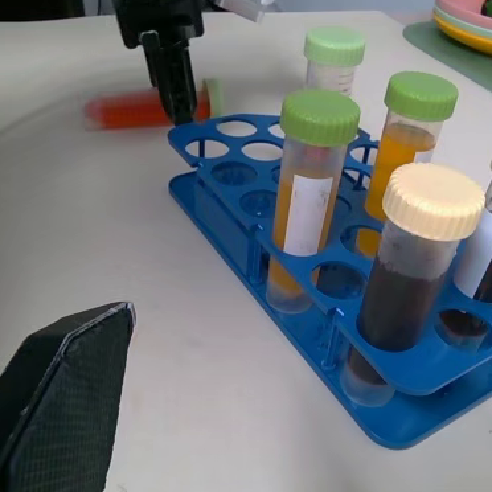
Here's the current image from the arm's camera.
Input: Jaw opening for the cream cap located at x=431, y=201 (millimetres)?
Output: 32 mm.
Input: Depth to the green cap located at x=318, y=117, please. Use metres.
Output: 0.216 m.
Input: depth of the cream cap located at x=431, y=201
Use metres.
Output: 0.175 m.
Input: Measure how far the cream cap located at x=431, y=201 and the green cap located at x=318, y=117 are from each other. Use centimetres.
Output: 6.8 cm.
